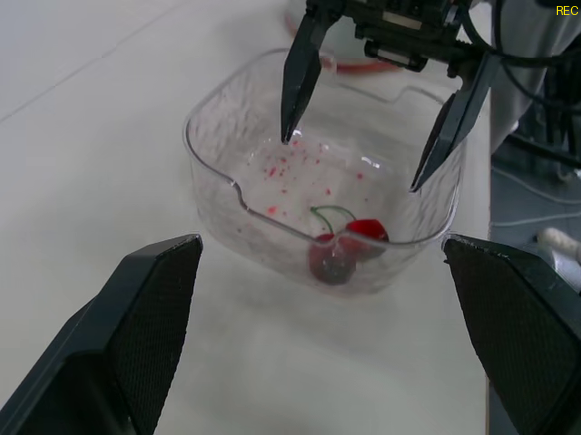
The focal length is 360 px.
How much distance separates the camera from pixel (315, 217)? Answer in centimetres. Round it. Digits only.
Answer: 26
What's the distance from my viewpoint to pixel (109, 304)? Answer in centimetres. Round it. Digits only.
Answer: 6
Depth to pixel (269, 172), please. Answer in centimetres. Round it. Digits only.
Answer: 28
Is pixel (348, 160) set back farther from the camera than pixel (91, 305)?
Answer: yes
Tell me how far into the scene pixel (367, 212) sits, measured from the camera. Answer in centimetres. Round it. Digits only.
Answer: 27
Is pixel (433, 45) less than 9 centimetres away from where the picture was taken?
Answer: no
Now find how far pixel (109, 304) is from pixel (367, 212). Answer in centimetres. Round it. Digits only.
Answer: 22
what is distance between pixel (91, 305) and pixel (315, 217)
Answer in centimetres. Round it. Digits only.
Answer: 20
